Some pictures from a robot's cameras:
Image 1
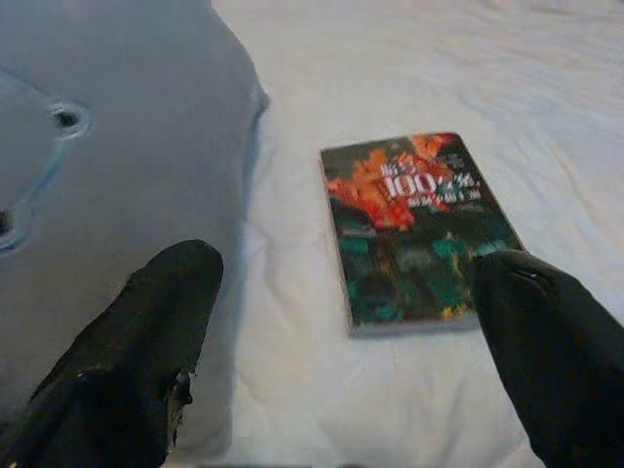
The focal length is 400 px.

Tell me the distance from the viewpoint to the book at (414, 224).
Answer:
32.8 centimeters
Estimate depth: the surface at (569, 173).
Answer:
39.2 centimeters
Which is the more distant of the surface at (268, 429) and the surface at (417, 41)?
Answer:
the surface at (417, 41)
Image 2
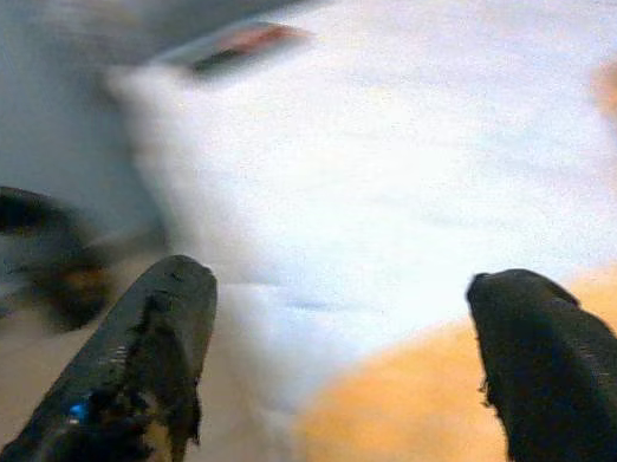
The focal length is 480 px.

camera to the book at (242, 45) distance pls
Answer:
84.8 centimeters
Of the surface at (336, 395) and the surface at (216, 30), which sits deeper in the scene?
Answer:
the surface at (216, 30)
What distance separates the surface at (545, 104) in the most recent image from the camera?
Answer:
47.5 centimeters
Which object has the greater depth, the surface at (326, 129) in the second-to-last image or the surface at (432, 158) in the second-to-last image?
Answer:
the surface at (326, 129) in the second-to-last image
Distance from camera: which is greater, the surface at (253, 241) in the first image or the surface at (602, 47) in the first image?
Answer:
the surface at (602, 47) in the first image
